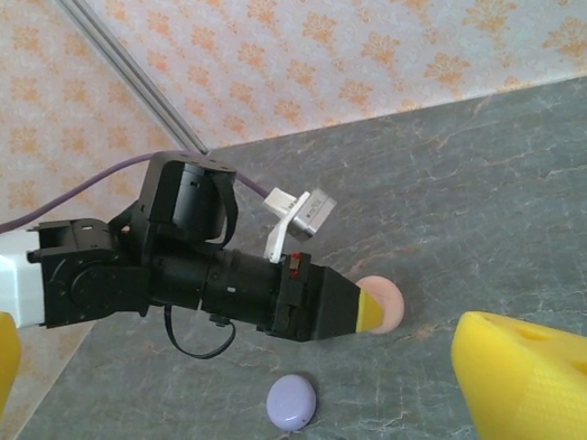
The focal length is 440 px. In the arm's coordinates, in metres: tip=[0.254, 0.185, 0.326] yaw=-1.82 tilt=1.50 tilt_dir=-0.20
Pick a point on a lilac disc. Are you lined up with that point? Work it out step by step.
Lilac disc: pixel (290, 398)
Going straight down, the gripper lands: below the picture
Gap right in the picture ≈ -0.136 m
Gap up in the picture ≈ 0.177 m
Picture right, in the arm's axes = (cos(yaw), sin(yaw)) = (cos(-1.82), sin(-1.82)) = (-0.247, -0.969)
Picture up, in the arm's axes = (-sin(yaw), cos(yaw)) = (0.969, -0.247)
Move = gap right · picture right + gap up · picture up = -0.136 · (-0.247, -0.969) + 0.177 · (0.969, -0.247) = (0.205, 0.088) m
Goal = tip + move = (0.254, 0.185) + (0.205, 0.088) = (0.459, 0.273) m
Length of the move = √(0.205² + 0.088²) = 0.223 m
Lined up (within 0.02 m)? 0.223 ≥ 0.02, so no
